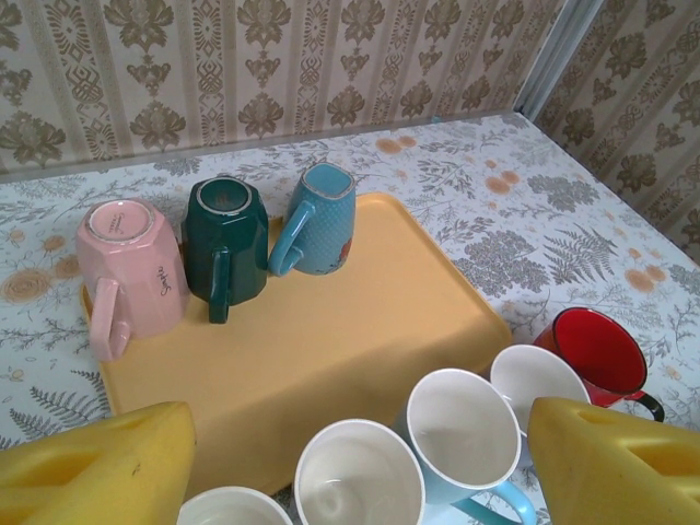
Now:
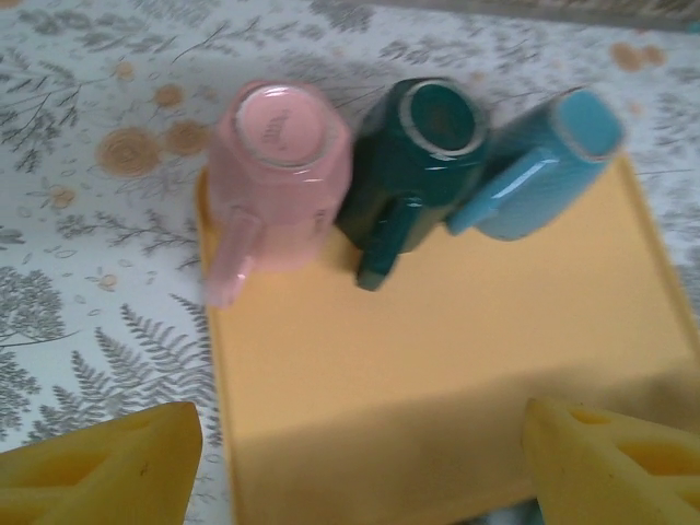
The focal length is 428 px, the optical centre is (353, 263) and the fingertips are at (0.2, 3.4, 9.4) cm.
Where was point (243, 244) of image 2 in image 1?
[110, 301]
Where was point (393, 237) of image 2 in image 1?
[219, 277]
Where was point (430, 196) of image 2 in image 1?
[232, 243]
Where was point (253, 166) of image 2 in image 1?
[101, 245]
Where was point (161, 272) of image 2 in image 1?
[61, 358]
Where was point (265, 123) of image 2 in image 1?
[109, 222]
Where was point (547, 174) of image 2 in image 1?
[315, 215]
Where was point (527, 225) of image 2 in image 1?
[331, 258]
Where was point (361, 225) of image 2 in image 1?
[205, 285]
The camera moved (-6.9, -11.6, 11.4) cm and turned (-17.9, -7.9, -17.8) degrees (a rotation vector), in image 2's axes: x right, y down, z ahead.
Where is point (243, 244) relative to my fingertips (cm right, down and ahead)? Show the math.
Same point in image 1: (110, 301)
Lens distortion: small
Corrected for the turn = (110, 301) rotated by (17.9, 7.9, 17.8) degrees = (194, 103)
Shift in y = 103 - 244 = -141 px
Pixels from centre = 103 - 263 = -160 px
Depth = (focal length * move down - pixels from centre * move ahead) / shift = (428 * (-11.6) - (-160) * 11.4) / (-141) = (-4964.8 - (-1824)) / (-141) = -3140.8 / (-141) = 22.3 cm
Right of the camera = (x - centre x) * depth / focal length = (243 - 353) * 22.3 / 428 = -5.7 cm
Down from the camera = (y - centre y) * depth / focal length = (244 - 263) * 22.3 / 428 = -1.0 cm
From the fingertips = (right, down, depth) - fingertips = (-5.7, -1.0, 22.3) - (0.2, 3.4, 9.4) = (-5.9, -4.4, 12.9) cm
Is that point where the fingertips would close? no
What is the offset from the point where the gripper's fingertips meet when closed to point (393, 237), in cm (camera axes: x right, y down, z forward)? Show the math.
Same point in image 1: (219, 277)
Lens distortion: small
Corrected for the turn = (219, 277) rotated by (17.9, 7.9, 17.8) degrees = (299, 110)
Shift in y = 110 - 237 = -127 px
Pixels from centre = 110 - 263 = -153 px
Depth = (focal length * move down - pixels from centre * move ahead) / shift = (428 * (-11.6) - (-153) * 11.4) / (-127) = (-4964.8 - (-1744.2)) / (-127) = -3220.6 / (-127) = 25.4 cm
Right of the camera = (x - centre x) * depth / focal length = (393 - 353) * 25.4 / 428 = 2.4 cm
Down from the camera = (y - centre y) * depth / focal length = (237 - 263) * 25.4 / 428 = -1.5 cm
From the fingertips = (right, down, depth) - fingertips = (2.4, -1.5, 25.4) - (0.2, 3.4, 9.4) = (2.2, -4.9, 16.0) cm
Is that point where the fingertips would close? no
